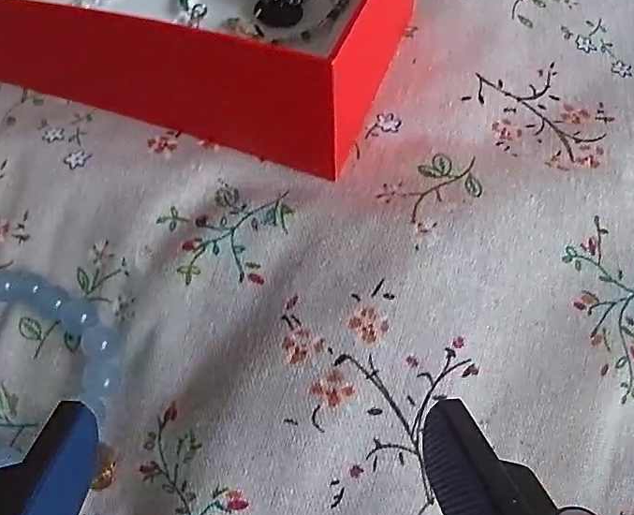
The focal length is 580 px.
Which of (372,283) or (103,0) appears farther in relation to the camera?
(103,0)

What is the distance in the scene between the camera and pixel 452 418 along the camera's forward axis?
10.1cm

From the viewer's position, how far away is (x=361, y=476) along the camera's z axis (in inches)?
5.88

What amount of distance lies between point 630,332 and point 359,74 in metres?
0.116

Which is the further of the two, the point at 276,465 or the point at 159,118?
the point at 159,118

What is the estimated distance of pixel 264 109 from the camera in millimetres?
170

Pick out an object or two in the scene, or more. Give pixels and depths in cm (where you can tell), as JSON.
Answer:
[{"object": "pale blue bead bracelet", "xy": [28, 360]}, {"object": "open red box", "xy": [169, 79], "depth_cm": 17.5}, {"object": "small gold ring", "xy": [101, 477]}]

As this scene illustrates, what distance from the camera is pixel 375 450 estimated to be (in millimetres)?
152

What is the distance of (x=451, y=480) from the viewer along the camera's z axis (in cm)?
9.6

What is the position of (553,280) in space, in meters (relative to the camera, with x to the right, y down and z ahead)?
(0.074, 0.007, 0.168)

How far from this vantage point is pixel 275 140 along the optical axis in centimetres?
18.4

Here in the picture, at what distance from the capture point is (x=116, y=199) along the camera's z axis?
190 mm

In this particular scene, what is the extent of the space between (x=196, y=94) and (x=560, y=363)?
0.140m

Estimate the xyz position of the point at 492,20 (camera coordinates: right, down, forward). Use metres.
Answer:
(0.074, -0.098, 0.218)

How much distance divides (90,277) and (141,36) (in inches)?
3.16

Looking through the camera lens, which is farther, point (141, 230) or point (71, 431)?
point (141, 230)

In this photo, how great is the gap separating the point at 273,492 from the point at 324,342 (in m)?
0.045

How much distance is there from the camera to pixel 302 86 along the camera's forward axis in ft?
0.506
